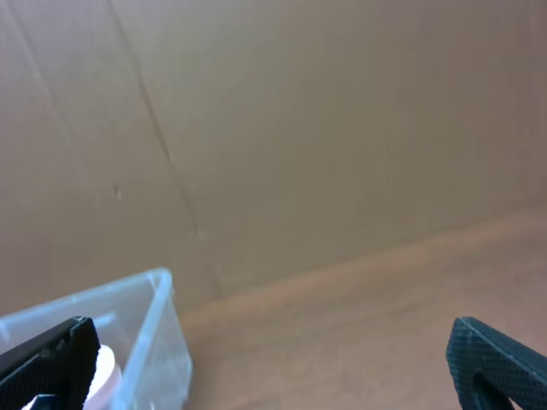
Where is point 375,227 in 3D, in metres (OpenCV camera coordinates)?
(0.178, 0.039, 0.649)

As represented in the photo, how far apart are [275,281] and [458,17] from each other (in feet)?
1.70

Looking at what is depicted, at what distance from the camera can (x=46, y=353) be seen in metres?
0.07

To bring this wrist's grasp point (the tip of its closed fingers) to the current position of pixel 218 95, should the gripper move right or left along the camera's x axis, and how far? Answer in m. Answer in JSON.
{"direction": "left", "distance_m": 0.084}

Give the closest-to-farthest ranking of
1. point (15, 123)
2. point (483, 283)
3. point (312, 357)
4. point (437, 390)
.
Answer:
point (437, 390)
point (312, 357)
point (483, 283)
point (15, 123)

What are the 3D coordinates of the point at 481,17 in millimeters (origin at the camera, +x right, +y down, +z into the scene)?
(318, -287, 564)

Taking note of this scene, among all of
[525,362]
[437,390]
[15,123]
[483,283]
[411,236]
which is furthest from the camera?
[411,236]

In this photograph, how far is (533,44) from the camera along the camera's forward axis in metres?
0.58

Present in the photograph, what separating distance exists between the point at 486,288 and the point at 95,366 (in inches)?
19.86

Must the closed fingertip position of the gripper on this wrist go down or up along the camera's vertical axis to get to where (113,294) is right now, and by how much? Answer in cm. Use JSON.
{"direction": "down", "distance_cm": 8.6}

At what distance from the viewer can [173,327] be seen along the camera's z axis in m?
0.45

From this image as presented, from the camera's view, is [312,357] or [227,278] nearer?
[312,357]

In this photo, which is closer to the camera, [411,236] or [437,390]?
[437,390]

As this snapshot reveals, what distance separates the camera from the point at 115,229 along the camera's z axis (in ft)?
2.03

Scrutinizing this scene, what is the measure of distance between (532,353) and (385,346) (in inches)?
15.72

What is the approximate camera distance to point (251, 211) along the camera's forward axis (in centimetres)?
62.6

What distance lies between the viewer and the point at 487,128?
24.26 inches

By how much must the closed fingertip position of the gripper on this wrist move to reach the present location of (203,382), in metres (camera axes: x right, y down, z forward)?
(-0.089, 0.195, 0.381)

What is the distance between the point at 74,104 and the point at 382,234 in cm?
54.5

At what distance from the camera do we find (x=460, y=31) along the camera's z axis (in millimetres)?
568

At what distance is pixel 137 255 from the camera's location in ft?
2.08

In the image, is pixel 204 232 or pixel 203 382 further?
pixel 204 232

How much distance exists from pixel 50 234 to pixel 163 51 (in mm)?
354

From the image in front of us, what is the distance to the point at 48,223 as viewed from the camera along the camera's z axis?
0.61 m

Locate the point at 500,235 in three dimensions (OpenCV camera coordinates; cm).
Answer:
(35.8, 4.8, 58.4)

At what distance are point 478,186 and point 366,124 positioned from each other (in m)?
0.23

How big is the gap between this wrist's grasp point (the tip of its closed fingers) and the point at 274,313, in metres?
0.50
